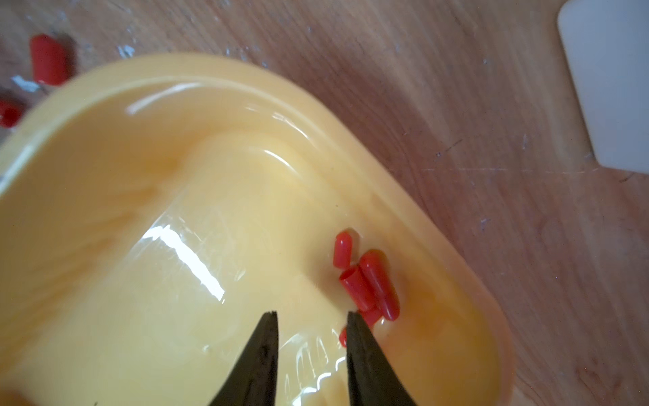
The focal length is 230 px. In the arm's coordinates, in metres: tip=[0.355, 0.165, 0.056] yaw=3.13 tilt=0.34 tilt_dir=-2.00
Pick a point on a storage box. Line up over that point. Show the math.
Storage box: pixel (141, 229)
Going straight down, the gripper lands at: (310, 282)
Error right in the picture ≈ -0.085 m
Error up in the picture ≈ 0.033 m
Picture right, in the arm's axes = (cos(yaw), sin(yaw)) = (cos(3.13), sin(3.13)) = (-1.000, 0.012)
Picture up, in the arm's axes = (-sin(yaw), cos(yaw)) = (-0.012, -1.000)
Move = error right * picture right + error up * picture up = -0.085 * (-1.000, 0.012) + 0.033 * (-0.012, -1.000) = (0.085, -0.034) m
New position = tip + move = (0.355, 0.165) + (0.085, -0.034) = (0.440, 0.131) m
Length of the move = sqrt(0.085^2 + (-0.034)^2) = 0.092 m
Lined up before the move (within 0.02 m)? 0.092 >= 0.02, so no
